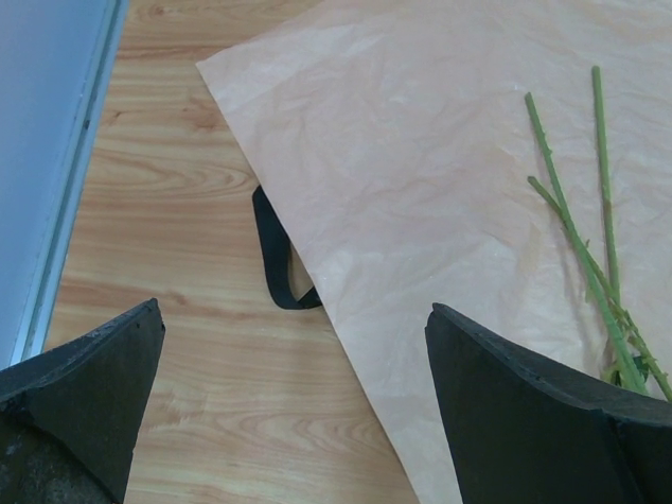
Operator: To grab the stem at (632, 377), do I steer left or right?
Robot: right
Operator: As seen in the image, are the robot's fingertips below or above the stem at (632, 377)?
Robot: above
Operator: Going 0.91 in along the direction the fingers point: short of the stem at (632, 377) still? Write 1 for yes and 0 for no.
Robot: 1
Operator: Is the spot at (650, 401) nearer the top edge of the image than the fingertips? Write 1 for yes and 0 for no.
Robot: 0
